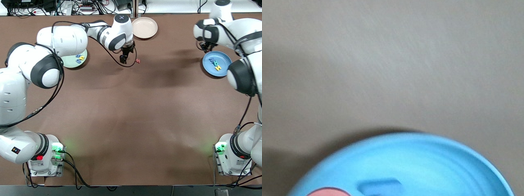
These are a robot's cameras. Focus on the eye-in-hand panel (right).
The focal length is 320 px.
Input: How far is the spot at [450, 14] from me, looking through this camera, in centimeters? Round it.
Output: 24 centimeters
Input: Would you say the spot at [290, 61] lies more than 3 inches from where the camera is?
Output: Yes
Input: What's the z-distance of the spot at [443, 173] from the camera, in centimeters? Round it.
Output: 25 centimeters
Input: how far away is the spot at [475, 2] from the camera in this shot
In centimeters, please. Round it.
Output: 25 centimeters
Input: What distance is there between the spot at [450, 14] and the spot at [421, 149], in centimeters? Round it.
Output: 10 centimeters
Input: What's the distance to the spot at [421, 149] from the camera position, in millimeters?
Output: 236 millimeters
